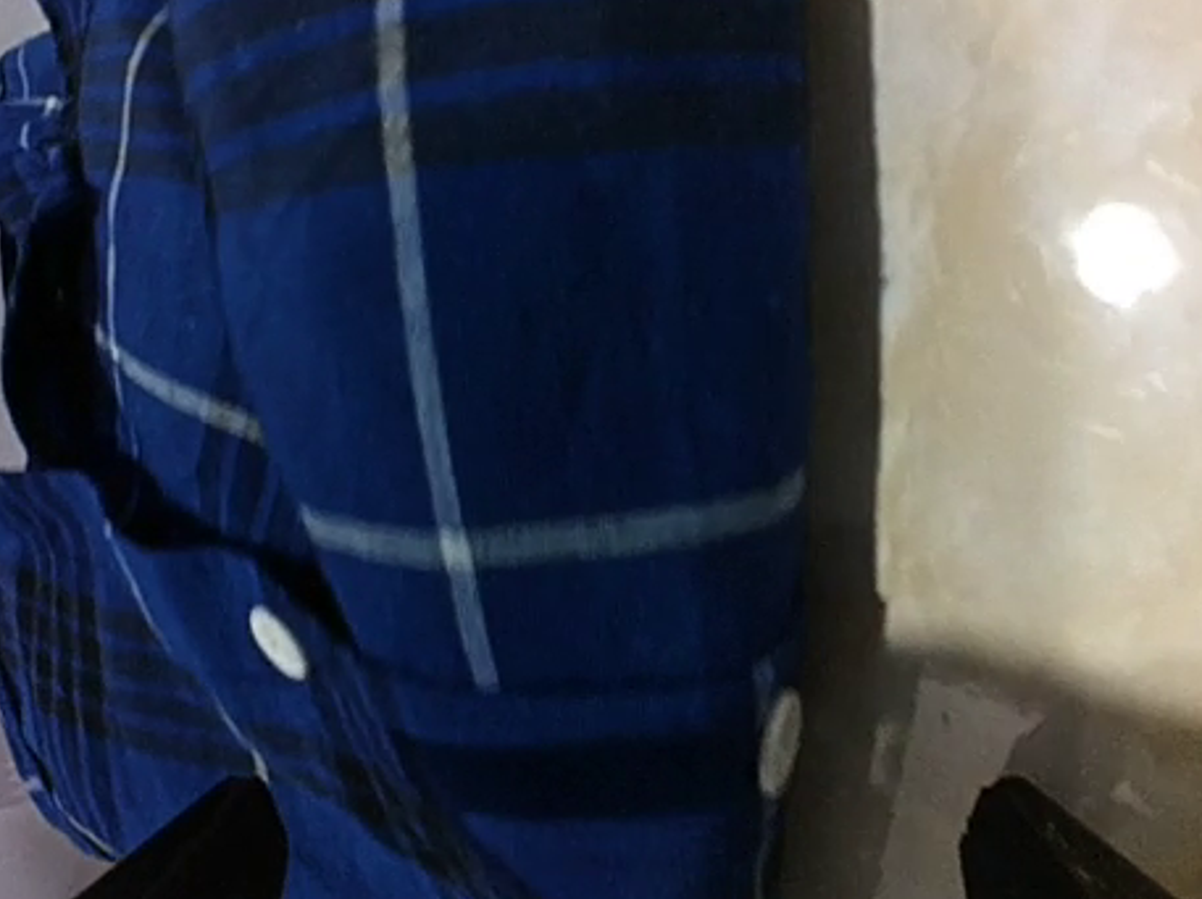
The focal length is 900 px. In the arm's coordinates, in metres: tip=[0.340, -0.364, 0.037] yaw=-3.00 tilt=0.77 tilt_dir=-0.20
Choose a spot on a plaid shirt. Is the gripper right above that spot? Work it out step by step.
Plaid shirt: at (382, 169)
Going straight down, the gripper lands at: (622, 840)
Offset right in the image ~ -0.018 m
Offset up in the image ~ 0.073 m
Image right, in the arm's axes = (cos(yaw), sin(yaw)) = (cos(-3.00), sin(-3.00)) = (-0.990, -0.141)
Image up, in the arm's axes = (-sin(yaw), cos(yaw)) = (0.141, -0.990)
Move = offset right * image right + offset up * image up = -0.018 * (-0.990, -0.141) + 0.073 * (0.141, -0.990) = (0.028, -0.070) m
New position = tip + move = (0.340, -0.364) + (0.028, -0.070) = (0.368, -0.434) m
Length of the move = sqrt(0.028**2 + (-0.070)**2) = 0.075 m
Lined up (within 0.02 m)? 0.075 >= 0.02, so no
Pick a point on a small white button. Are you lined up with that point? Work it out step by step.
Small white button: at (272, 634)
Going straight down, the gripper lands at: (622, 840)
Offset right in the image ~ -0.065 m
Offset up in the image ~ 0.006 m
Image right, in the arm's axes = (cos(yaw), sin(yaw)) = (cos(-3.00), sin(-3.00)) = (-0.990, -0.141)
Image up, in the arm's axes = (-sin(yaw), cos(yaw)) = (0.141, -0.990)
Move = offset right * image right + offset up * image up = -0.065 * (-0.990, -0.141) + 0.006 * (0.141, -0.990) = (0.065, 0.003) m
New position = tip + move = (0.340, -0.364) + (0.065, 0.003) = (0.405, -0.361) m
Length of the move = sqrt(0.065**2 + 0.003**2) = 0.065 m
Lined up (within 0.02 m)? 0.065 >= 0.02, so no
